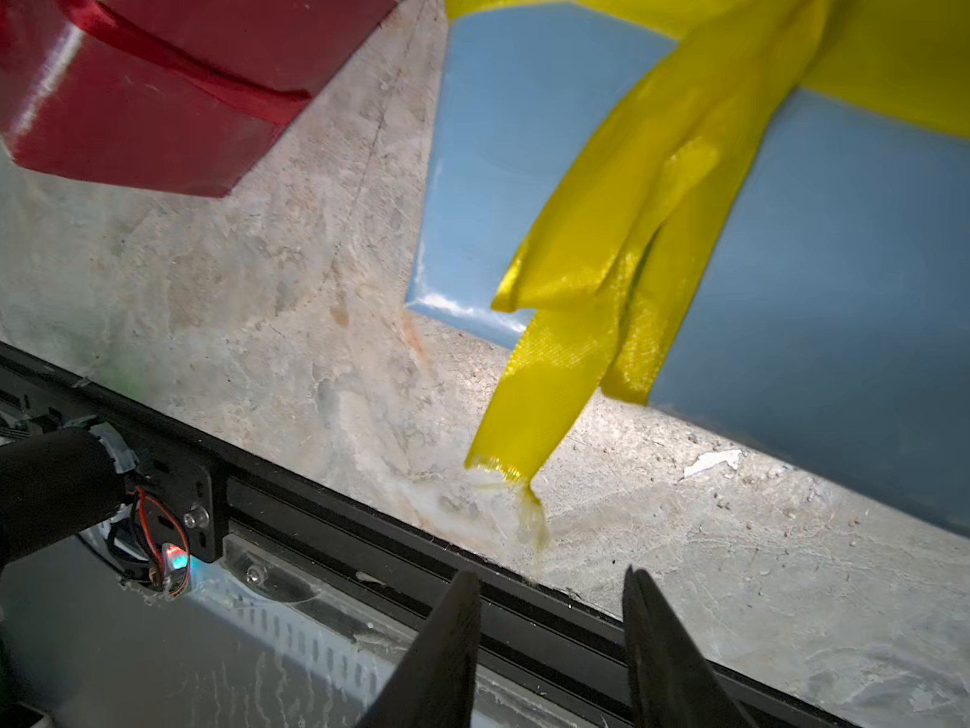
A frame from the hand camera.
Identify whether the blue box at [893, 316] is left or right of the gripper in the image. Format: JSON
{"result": "right"}
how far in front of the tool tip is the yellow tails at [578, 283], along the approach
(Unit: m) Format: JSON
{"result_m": 0.017}
